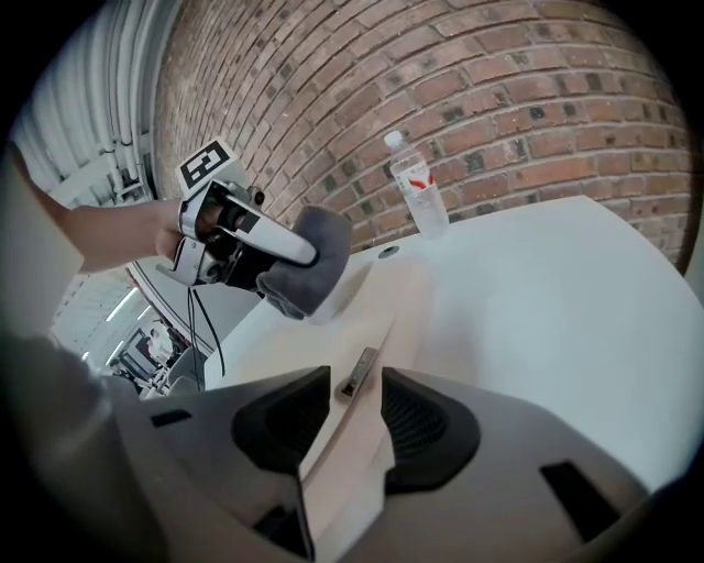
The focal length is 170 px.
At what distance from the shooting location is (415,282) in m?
0.266

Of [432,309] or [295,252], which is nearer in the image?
[295,252]

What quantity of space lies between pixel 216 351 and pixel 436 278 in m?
0.904

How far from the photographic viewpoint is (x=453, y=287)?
20.8cm

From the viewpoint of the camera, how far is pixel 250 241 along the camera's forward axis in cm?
13.3

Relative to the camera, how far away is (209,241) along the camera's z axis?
14.2cm

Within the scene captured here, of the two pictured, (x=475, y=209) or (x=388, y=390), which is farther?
(x=475, y=209)

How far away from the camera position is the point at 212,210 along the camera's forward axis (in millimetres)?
127

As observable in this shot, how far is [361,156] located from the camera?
0.354 m

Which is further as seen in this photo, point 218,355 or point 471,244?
point 218,355

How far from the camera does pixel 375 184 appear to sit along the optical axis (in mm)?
390

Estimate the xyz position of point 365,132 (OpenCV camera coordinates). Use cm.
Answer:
(2.6, -36.1, 30.9)

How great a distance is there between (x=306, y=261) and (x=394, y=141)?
28.7 cm

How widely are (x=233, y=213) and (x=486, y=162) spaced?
448 millimetres

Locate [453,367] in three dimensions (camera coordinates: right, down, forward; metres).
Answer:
(0.093, 0.077, 0.133)

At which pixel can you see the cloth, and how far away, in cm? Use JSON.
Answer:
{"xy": [326, 242], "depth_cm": 16.2}

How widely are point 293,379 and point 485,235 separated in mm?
344

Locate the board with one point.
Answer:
[369, 320]

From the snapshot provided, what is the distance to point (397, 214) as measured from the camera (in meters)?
0.421
